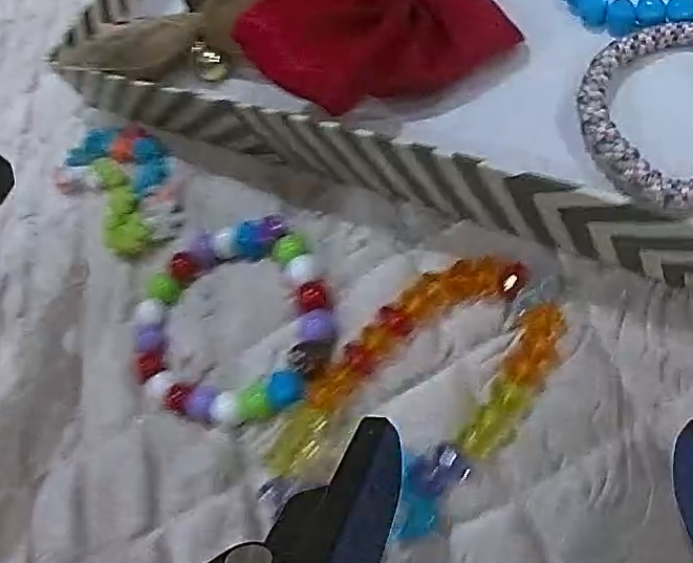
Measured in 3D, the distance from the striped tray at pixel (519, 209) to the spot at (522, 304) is 25 mm.
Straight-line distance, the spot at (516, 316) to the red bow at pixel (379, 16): 100 mm.
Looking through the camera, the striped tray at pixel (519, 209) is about 138 mm away.
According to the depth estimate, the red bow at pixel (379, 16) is 185 mm from the camera.
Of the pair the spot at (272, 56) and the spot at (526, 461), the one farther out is the spot at (272, 56).
